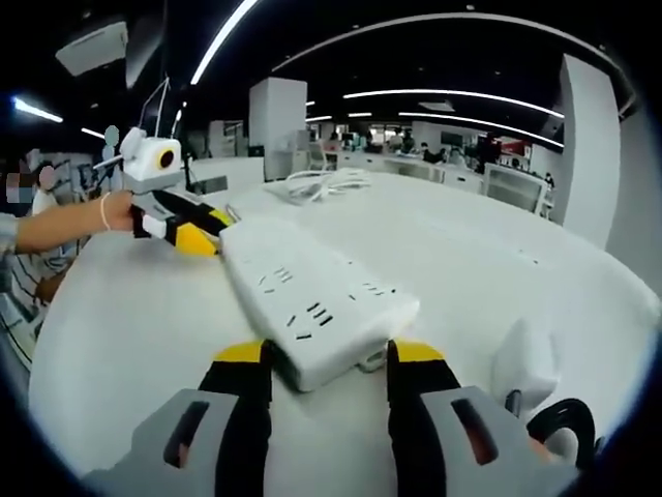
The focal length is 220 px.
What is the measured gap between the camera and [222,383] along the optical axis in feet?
0.21

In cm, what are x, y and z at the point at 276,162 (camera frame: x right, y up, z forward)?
(-108.4, 176.3, 416.9)

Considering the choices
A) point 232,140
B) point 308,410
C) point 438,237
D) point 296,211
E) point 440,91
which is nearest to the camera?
point 308,410

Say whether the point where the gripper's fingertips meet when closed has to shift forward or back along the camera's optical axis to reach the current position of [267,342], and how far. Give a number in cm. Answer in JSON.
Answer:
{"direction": "back", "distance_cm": 2.6}

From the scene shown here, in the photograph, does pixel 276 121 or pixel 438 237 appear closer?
pixel 438 237

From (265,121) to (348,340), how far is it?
469.3 cm

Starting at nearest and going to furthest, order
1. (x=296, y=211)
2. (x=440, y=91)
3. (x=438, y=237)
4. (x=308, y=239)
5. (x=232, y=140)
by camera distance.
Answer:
1. (x=308, y=239)
2. (x=438, y=237)
3. (x=296, y=211)
4. (x=440, y=91)
5. (x=232, y=140)

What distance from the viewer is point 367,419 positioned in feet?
0.29

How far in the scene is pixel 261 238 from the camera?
0.21m

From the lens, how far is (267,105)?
3609mm

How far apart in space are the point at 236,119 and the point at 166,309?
5745 mm

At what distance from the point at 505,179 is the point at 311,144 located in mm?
2956

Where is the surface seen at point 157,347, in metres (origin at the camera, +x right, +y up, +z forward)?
(-0.126, -0.073, 0.110)

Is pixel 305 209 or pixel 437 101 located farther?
pixel 437 101

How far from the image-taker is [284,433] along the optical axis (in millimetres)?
79

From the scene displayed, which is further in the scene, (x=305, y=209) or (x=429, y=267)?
(x=305, y=209)

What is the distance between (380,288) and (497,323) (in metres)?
0.12

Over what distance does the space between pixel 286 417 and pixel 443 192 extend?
2.364 ft

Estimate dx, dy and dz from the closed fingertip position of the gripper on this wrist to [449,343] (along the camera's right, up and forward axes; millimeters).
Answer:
(76, -14, 2)

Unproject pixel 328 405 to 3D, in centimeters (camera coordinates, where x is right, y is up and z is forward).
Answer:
(-0.1, -8.7, 9.8)

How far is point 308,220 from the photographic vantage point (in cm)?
34.4

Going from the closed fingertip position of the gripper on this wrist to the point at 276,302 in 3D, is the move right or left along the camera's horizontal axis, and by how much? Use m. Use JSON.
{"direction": "left", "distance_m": 0.045}

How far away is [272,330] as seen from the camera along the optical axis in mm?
117

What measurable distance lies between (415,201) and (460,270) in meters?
0.30

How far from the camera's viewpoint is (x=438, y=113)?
4.08m

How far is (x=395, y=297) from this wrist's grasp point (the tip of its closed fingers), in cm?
3.9

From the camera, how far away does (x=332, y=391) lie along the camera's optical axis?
0.349ft
